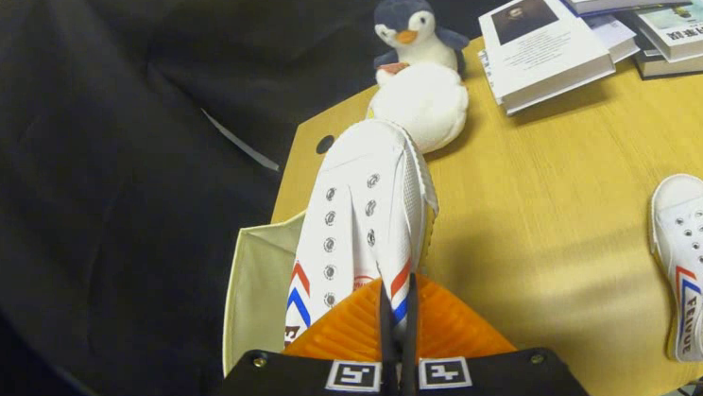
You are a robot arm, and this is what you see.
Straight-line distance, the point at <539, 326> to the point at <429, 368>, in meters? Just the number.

0.281

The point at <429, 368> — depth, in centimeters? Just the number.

7.4

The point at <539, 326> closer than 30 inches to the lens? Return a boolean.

true

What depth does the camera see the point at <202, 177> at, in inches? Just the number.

35.7

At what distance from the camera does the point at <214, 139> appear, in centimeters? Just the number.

94.8

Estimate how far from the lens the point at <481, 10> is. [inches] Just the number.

21.4

